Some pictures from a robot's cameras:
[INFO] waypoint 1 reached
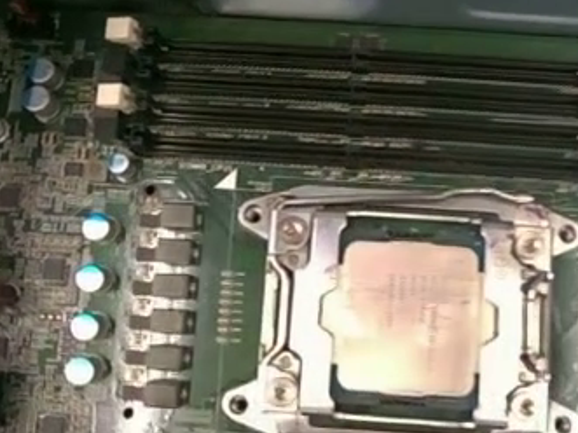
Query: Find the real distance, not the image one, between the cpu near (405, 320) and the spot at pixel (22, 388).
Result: ~11.5 centimetres
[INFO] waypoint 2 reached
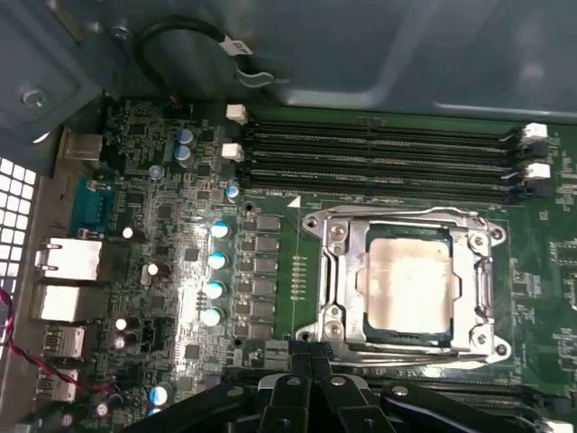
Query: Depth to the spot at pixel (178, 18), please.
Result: ~13.6 centimetres
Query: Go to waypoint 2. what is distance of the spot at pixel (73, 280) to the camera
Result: ~15.0 centimetres
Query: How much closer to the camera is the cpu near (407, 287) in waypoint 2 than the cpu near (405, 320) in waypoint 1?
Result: 2.6 centimetres
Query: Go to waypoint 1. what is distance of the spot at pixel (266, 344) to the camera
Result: ~20.2 centimetres
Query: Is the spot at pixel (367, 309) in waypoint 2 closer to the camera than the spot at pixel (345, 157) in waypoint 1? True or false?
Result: true
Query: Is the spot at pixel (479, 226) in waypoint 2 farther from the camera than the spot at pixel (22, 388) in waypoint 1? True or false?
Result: false
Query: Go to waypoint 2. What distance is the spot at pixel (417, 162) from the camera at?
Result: ~18.8 centimetres
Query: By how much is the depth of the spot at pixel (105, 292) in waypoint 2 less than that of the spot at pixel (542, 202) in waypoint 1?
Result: 3.5 centimetres
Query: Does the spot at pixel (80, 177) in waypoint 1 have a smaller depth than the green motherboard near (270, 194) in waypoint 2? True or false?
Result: false
